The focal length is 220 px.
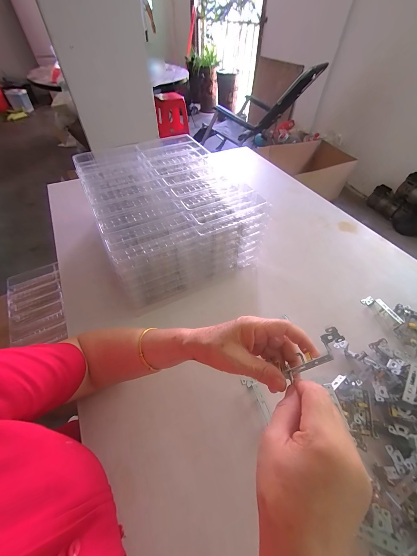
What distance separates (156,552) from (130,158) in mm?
777

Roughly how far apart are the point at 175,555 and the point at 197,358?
25.5 cm

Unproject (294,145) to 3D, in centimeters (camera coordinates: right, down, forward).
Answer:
(83.7, -128.8, 218.3)

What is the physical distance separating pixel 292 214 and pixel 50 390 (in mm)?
822

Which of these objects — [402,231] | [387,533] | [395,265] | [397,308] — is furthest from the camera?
[402,231]

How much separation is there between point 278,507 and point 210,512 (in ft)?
0.737

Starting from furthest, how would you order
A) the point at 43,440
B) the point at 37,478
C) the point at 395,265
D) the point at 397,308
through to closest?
1. the point at 395,265
2. the point at 397,308
3. the point at 43,440
4. the point at 37,478

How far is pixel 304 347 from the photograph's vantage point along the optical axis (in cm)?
25.7

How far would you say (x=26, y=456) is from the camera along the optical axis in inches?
7.96

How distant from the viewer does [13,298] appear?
2.708ft

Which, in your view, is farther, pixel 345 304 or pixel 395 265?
pixel 395 265

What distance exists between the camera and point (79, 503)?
21.2 cm

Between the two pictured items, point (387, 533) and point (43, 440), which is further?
point (387, 533)

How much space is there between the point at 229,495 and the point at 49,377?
30.1cm

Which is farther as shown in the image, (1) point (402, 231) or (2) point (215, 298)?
(1) point (402, 231)

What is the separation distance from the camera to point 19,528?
17.0 centimetres

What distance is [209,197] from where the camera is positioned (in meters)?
0.539

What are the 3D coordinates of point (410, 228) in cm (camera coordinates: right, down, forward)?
(177.1, -43.9, 195.0)

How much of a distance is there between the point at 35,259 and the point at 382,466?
2268 millimetres

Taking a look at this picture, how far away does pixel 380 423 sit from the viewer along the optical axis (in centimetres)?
35.8

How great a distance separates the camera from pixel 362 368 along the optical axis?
42.1cm

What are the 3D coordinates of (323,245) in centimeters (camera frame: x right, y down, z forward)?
(35.8, -10.2, 69.0)

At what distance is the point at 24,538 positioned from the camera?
6.60 inches
